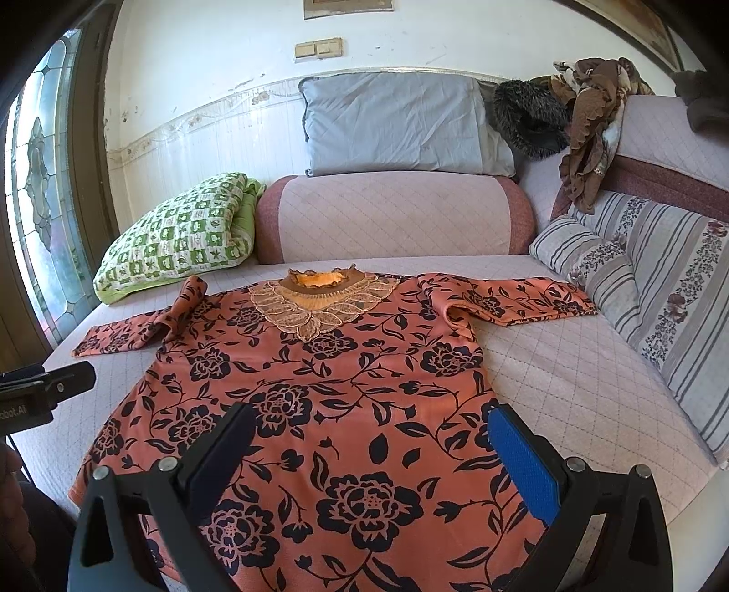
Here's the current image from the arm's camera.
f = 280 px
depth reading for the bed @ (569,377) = 272 mm
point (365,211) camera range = 661 mm
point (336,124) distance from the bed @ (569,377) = 821 mm
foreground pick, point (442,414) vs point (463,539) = point (463,539)
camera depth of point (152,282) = 550 mm
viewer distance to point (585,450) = 187 mm
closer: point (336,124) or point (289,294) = point (289,294)
